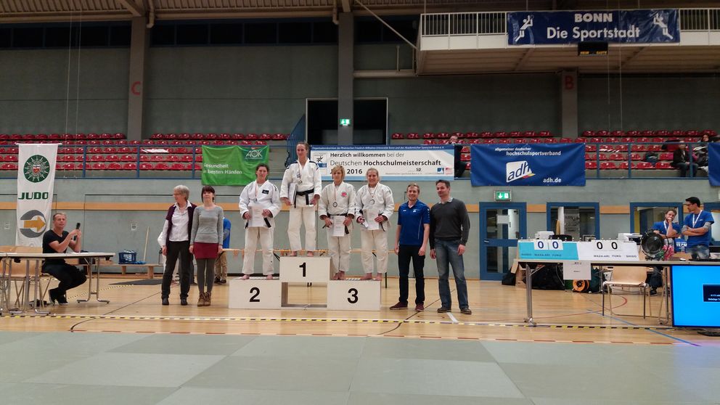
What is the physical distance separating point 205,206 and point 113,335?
3032 mm

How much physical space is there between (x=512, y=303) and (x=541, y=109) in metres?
13.1

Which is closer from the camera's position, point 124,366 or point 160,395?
point 160,395

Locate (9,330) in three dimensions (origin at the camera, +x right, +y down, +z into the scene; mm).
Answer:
(-4054, 1483, 6004)

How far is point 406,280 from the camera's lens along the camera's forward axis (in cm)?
802

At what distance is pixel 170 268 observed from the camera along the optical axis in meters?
8.43

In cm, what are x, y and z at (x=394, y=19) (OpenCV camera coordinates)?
(137, -730, 2067)

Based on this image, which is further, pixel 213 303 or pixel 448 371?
pixel 213 303

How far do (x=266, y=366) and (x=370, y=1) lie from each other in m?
18.4

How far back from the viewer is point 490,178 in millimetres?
14656

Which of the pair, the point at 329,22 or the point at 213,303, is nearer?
the point at 213,303

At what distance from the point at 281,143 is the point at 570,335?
16182mm

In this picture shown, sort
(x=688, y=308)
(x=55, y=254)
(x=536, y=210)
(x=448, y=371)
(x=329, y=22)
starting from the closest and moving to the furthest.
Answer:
(x=448, y=371), (x=688, y=308), (x=55, y=254), (x=536, y=210), (x=329, y=22)

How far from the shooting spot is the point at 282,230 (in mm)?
15578

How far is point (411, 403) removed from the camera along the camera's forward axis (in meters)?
3.36

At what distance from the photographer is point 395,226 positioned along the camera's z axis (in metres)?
15.2

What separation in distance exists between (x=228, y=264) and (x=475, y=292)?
7.70 metres

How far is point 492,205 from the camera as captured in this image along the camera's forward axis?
14.7m

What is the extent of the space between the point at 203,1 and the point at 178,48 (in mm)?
2220

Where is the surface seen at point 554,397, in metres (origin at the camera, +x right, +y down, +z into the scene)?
(1.32, 1.33, 3.53)

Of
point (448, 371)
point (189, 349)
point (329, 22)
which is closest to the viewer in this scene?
point (448, 371)

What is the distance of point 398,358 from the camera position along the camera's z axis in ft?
15.3

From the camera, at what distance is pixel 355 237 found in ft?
50.5
